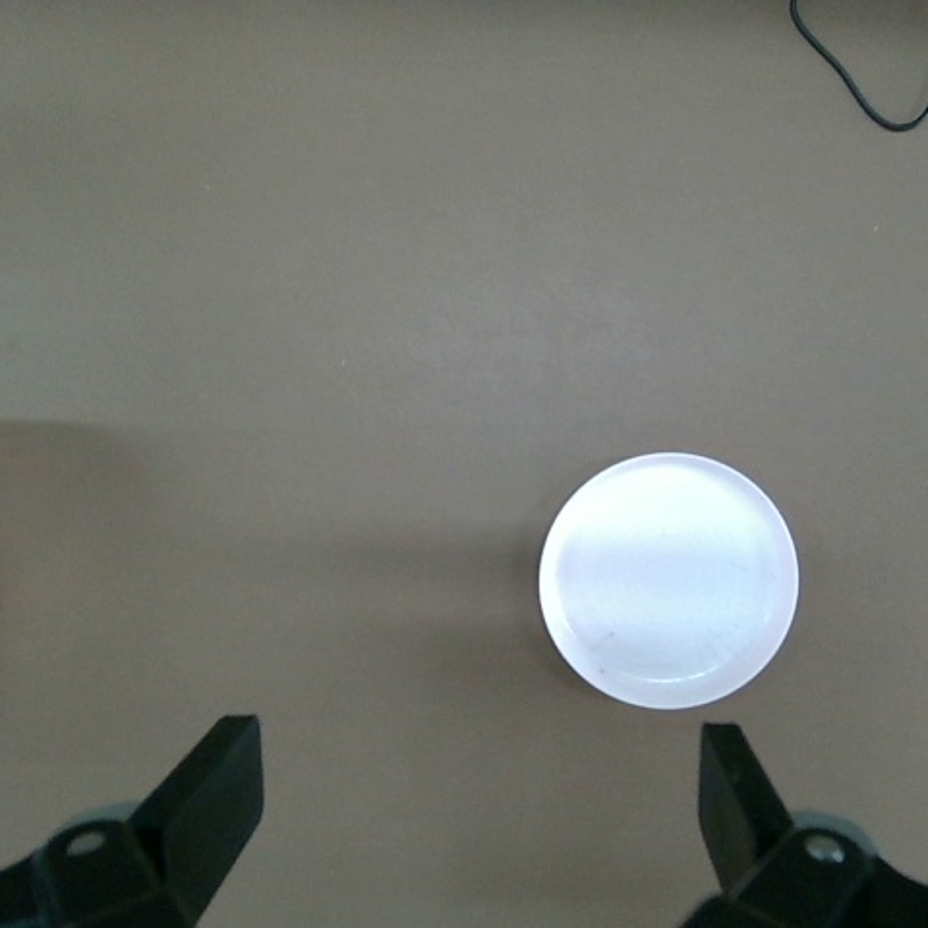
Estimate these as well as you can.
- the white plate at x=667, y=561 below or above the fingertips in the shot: above
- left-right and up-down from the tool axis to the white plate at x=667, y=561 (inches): 4.3 to the right; 2.1 down
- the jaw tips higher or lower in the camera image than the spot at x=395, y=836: higher
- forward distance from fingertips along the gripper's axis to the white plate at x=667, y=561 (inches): 14.9
